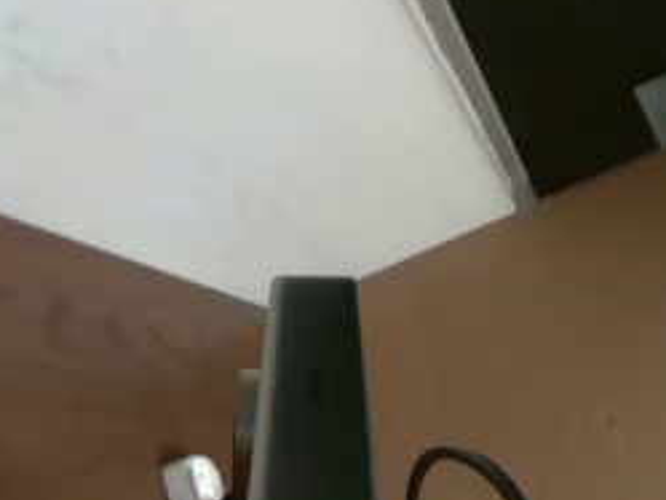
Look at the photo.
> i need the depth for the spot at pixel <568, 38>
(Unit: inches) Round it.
About 31 in
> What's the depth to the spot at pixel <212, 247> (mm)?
About 912 mm
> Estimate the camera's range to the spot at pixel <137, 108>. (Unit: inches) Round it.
About 24 in
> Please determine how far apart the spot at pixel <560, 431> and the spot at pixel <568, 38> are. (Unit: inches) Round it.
About 19 in
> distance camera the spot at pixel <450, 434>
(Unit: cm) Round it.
About 110 cm
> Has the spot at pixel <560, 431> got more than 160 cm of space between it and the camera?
Nope
